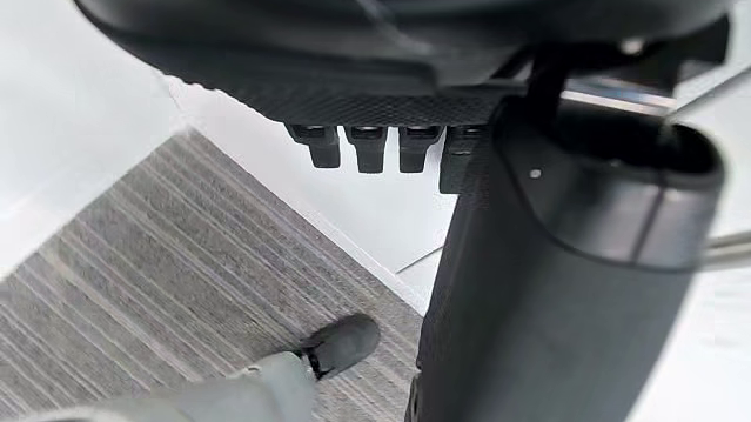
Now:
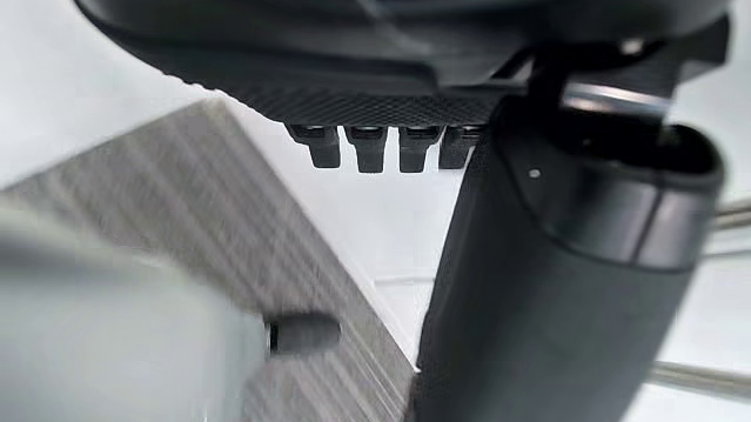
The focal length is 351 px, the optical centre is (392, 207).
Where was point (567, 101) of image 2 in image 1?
moved
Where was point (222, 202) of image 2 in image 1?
[222, 233]
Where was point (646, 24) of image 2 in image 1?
on the gripper
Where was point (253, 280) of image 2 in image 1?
[273, 304]
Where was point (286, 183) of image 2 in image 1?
[281, 197]
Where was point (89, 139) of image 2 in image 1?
[73, 205]
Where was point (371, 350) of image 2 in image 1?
[416, 345]
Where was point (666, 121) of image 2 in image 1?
on the gripper
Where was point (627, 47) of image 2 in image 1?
on the gripper
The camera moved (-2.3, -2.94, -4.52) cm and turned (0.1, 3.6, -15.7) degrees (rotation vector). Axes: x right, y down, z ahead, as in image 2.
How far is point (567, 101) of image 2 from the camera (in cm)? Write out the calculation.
Match in image 1: it moved, so can't triangulate
Depth ≈ 5.0 cm
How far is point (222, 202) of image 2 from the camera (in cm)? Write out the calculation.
Match in image 1: (222, 233)
Lens distortion: small
Without the rotation = (222, 233) rotated by (-0.1, -3.6, 15.7) degrees = (193, 183)
Disparity in x = 193 - 222 = -29 px
Pixels from centre = 193 - 392 = -199 px
Depth = (focal length * move right - pixels from centre * move ahead) / disparity = (351 * (-2.3) - (-199) * (-4.52)) / (-29) = (-807.3 - 899.48) / (-29) = -1706.78 / (-29) = 58.9 cm
